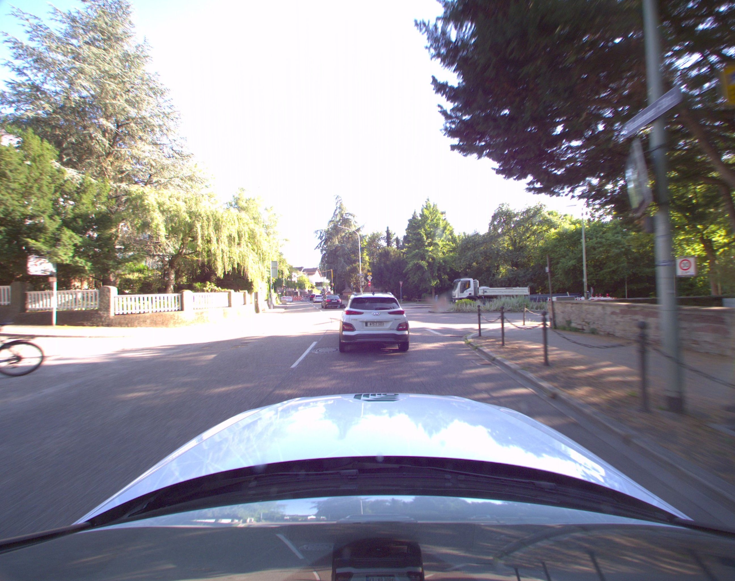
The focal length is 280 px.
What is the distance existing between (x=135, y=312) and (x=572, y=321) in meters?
17.7

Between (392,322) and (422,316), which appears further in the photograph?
(422,316)

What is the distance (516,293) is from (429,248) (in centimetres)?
1635

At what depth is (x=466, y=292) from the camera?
24.5 meters

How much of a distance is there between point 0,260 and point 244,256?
865cm

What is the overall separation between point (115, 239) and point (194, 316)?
4732mm

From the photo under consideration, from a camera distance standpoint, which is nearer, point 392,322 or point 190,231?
point 392,322

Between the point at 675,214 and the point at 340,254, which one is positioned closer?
the point at 675,214

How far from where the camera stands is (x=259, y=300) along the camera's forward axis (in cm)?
2535

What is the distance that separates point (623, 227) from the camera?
8951 mm

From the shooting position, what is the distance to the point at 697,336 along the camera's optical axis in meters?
5.65

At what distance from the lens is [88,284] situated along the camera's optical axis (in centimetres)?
1927

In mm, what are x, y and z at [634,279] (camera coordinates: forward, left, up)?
(30341, -28920, 968)

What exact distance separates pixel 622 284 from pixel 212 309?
40.0 m

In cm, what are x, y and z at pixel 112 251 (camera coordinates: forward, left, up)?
(1256, 1189, 169)

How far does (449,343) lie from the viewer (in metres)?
8.22

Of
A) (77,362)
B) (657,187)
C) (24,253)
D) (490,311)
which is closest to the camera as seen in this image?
(657,187)

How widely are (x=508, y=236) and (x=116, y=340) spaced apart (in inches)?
1543

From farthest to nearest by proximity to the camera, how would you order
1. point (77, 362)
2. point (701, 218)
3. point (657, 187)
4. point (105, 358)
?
point (105, 358) > point (77, 362) > point (701, 218) > point (657, 187)

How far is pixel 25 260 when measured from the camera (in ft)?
36.8

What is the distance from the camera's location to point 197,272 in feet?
67.4

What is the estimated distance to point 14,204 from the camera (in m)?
10.8

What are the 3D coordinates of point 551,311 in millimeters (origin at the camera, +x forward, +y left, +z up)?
(10609, -6916, -859)
